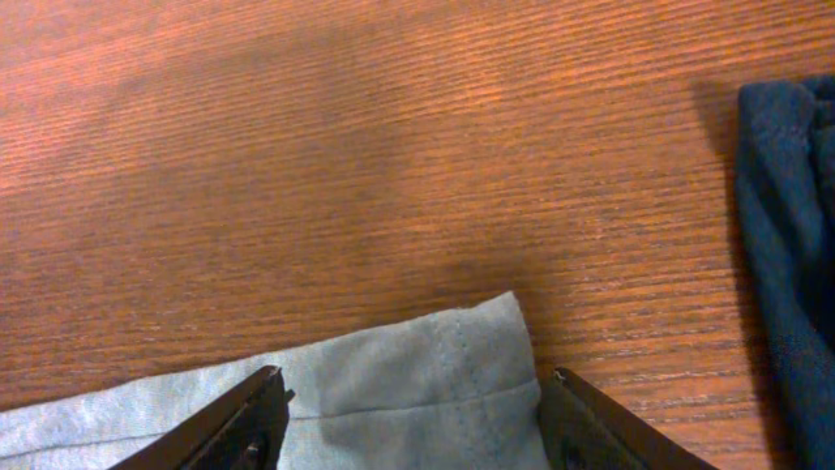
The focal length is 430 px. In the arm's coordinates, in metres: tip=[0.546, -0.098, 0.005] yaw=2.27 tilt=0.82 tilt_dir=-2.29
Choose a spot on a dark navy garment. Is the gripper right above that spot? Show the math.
Dark navy garment: at (787, 110)
Spot straight below the gripper: (421, 391)
Offset right in the picture ≈ 0.094 m
Offset up in the picture ≈ 0.065 m
Picture right, in the arm's axes = (cos(yaw), sin(yaw)) = (cos(2.27), sin(2.27)) = (-0.644, 0.765)
Picture up, in the arm's axes = (-sin(yaw), cos(yaw)) = (-0.765, -0.644)
Move = offset right · picture right + offset up · picture up = 0.094 · (-0.644, 0.765) + 0.065 · (-0.765, -0.644) = (-0.110, 0.030) m
Target = tip + move = (0.546, -0.098) + (-0.110, 0.030) = (0.436, -0.068) m
Distance to move = √((-0.110)² + 0.030²) = 0.114 m
Lined up (within 0.02 m)? 0.114 ≥ 0.02, so no
